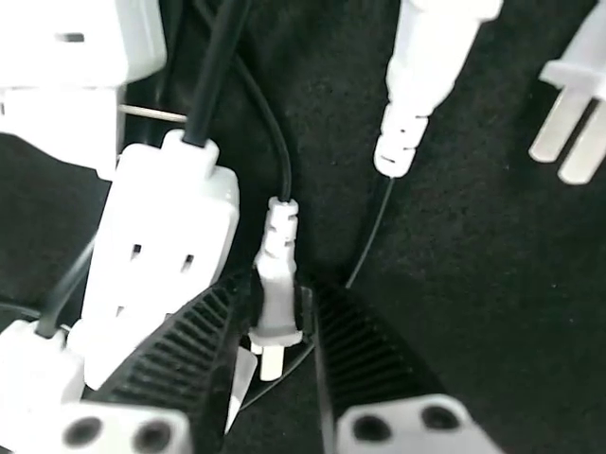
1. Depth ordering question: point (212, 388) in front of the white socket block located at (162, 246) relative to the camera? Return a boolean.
True
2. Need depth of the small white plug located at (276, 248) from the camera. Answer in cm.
12.5 cm
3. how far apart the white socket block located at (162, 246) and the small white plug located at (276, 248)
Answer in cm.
3.2 cm
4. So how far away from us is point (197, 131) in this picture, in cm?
10.8 cm
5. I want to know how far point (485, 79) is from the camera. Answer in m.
0.115 m
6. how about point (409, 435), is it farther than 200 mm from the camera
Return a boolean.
False
